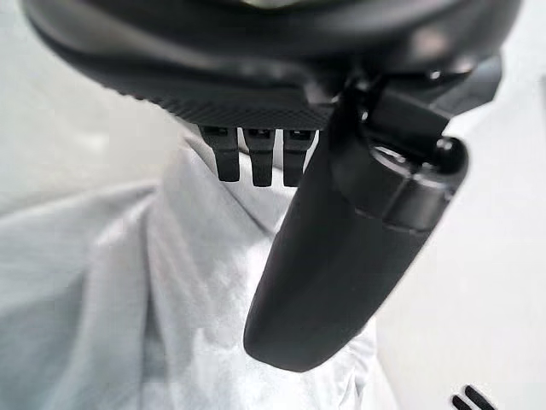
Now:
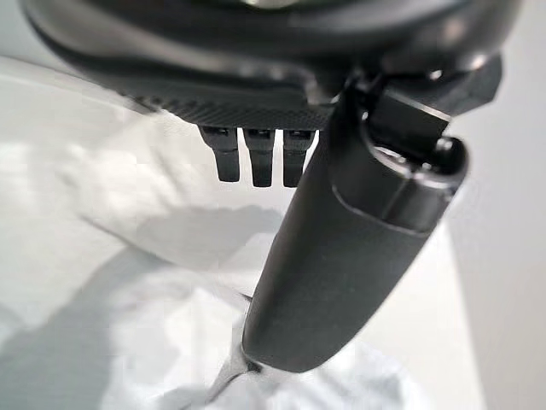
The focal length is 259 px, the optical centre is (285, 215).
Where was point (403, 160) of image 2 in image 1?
on the gripper
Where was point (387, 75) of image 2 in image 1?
on the gripper
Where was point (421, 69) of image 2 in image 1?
on the gripper
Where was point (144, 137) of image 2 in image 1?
hidden
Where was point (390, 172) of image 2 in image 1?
on the gripper
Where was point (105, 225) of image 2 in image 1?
hidden
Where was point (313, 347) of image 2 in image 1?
on the gripper
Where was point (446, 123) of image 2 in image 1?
on the gripper
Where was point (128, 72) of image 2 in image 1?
on the gripper
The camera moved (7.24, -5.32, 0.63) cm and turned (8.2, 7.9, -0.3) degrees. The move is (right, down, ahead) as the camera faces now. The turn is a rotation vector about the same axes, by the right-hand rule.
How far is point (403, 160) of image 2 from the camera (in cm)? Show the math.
In image 1: it moves with the camera, so can't triangulate
Depth by eye ≈ 5.1 cm
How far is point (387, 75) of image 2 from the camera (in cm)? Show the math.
In image 1: it moves with the camera, so can't triangulate
Depth by eye ≈ 5.2 cm
